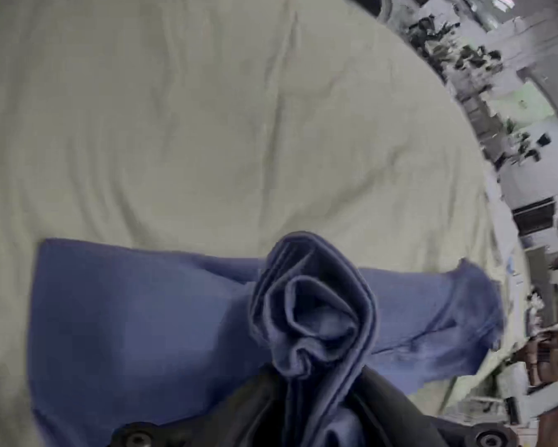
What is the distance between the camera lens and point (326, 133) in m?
0.20

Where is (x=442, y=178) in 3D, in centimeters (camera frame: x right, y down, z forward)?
(26.5, -8.0, 32.2)

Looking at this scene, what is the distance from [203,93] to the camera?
0.494ft

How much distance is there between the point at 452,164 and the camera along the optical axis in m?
0.38

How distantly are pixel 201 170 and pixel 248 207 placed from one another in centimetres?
3.7

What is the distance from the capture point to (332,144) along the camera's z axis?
7.95 inches

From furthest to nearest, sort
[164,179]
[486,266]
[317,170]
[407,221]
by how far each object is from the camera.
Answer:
[486,266] → [407,221] → [317,170] → [164,179]

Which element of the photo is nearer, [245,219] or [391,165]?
[245,219]

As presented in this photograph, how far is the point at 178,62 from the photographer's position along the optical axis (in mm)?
146

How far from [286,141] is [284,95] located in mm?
53

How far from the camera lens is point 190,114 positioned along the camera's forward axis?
0.14 metres

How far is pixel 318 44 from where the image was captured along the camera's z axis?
25.5cm

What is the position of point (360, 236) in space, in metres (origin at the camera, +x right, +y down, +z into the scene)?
(0.066, 0.010, 0.184)

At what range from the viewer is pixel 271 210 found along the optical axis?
15.3 centimetres

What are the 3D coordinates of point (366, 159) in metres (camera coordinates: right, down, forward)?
(0.086, -0.066, 0.222)

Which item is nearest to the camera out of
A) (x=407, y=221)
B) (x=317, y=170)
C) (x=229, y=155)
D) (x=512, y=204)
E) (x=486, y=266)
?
(x=229, y=155)

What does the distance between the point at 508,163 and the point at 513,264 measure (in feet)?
13.09

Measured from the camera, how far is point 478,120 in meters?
3.39

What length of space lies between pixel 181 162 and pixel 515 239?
1021mm

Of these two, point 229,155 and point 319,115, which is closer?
point 229,155

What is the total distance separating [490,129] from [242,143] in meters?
5.58

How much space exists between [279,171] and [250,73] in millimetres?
98

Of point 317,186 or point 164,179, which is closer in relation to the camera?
point 164,179
